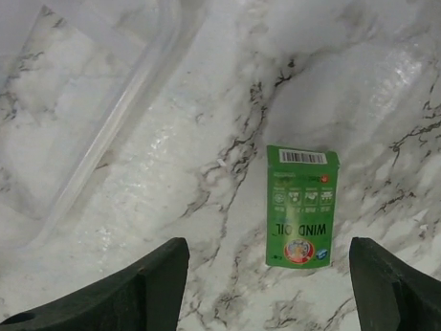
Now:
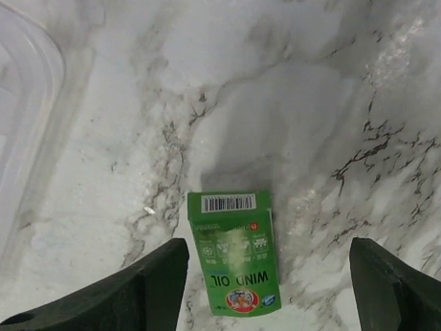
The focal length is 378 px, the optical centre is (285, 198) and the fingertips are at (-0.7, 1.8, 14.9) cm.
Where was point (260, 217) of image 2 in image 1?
[330, 172]
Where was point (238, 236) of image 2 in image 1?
[309, 186]
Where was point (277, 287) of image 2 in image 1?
[330, 243]
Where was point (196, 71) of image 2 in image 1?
[291, 39]
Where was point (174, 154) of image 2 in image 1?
[256, 112]
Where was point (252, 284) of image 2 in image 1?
[311, 235]
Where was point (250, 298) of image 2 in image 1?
[306, 250]
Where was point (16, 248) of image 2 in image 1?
[88, 187]
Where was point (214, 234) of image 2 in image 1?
[289, 182]
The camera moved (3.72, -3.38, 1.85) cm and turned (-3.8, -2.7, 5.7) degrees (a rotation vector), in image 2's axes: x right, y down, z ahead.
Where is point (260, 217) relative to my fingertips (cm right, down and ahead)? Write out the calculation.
Match in image 1: (330, 172)
Lens distortion: small
With the camera's turn undone = (330, 172) rotated by (3.8, 2.7, -5.7) degrees = (344, 141)
Shift in x = 344 − 260 = 84 px
Pixels from centre = 344 − 285 = 59 px
Depth = (focal length × move right − pixels from centre × move ahead) ÷ shift = (378 × 3.72 − 59 × 1.85) ÷ 84 = (1406.16 − 109.15) ÷ 84 = 1297.01 ÷ 84 = 15.4 cm
Right of the camera = (x − centre x) × depth ÷ focal length = (260 − 285) × 15.4 ÷ 378 = -1.0 cm
Down from the camera = (y − centre y) × depth ÷ focal length = (217 − 198) × 15.4 ÷ 378 = 0.8 cm
Offset = (right, down, depth) − fingertips = (-1.0, 0.8, 15.4) − (-0.7, 1.8, 14.9) = (-0.3, -1.0, 0.5) cm
Would the fingertips close on that exact spot? maybe
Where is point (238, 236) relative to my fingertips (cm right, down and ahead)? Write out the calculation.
Match in image 1: (309, 186)
Lens distortion: small
With the camera's turn undone = (309, 186) rotated by (3.8, 2.7, -5.7) degrees = (325, 158)
Shift in x = 325 − 238 = 87 px
Pixels from centre = 325 − 285 = 40 px
Depth = (focal length × move right − pixels from centre × move ahead) ÷ shift = (378 × 3.72 − 40 × 1.85) ÷ 87 = (1406.16 − 74) ÷ 87 = 1332.16 ÷ 87 = 15.3 cm
Right of the camera = (x − centre x) × depth ÷ focal length = (238 − 285) × 15.3 ÷ 378 = -1.9 cm
Down from the camera = (y − centre y) × depth ÷ focal length = (236 − 198) × 15.3 ÷ 378 = 1.5 cm
Offset = (right, down, depth) − fingertips = (-1.9, 1.5, 15.3) − (-0.7, 1.8, 14.9) = (-1.2, -0.3, 0.4) cm
Would the fingertips close on that exact spot? maybe
